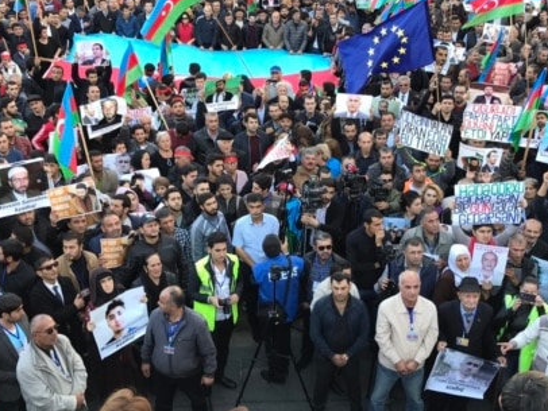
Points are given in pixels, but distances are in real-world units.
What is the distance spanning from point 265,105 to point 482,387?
6.20 metres

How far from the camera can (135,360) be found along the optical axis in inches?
265

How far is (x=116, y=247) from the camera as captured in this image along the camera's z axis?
678 centimetres

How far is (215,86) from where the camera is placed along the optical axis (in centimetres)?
1141

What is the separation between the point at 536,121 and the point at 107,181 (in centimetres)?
577

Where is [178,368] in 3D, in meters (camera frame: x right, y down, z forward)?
(-0.80, 1.38, 5.79)

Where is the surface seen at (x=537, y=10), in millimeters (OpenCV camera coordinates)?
(6033, -4473, 15771)

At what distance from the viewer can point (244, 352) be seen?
753 cm

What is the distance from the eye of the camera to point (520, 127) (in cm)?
921

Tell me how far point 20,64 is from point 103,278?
830cm

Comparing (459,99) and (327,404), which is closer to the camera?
(327,404)

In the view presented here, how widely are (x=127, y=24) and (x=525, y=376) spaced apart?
1517 centimetres

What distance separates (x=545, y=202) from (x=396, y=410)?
9.87 ft

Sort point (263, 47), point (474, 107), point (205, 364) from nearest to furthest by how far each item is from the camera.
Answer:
point (205, 364), point (474, 107), point (263, 47)

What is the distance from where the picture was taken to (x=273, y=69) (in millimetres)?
11857

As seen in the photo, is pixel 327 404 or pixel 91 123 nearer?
pixel 327 404

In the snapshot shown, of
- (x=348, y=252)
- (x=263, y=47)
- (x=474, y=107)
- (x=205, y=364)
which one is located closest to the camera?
(x=205, y=364)

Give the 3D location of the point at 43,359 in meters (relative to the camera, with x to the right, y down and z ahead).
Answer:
(-1.72, 1.15, 5.13)

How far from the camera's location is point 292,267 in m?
6.51

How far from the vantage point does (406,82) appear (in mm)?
11101

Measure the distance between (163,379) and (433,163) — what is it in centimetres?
442

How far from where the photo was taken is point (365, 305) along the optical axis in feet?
21.9

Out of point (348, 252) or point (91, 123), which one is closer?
point (348, 252)
